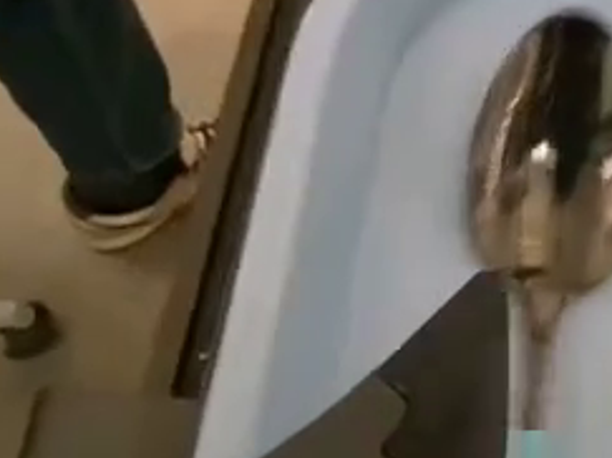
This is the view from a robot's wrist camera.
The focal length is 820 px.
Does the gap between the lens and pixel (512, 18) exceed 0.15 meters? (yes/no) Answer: yes
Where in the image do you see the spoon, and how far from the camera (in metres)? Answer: (555, 159), 0.170 meters
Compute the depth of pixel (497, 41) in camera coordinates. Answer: roughly 0.209 meters
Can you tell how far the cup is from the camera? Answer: I can't spot any cup.
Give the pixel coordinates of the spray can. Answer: The camera can't see the spray can from here.
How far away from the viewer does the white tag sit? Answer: This photo doesn't show any white tag.
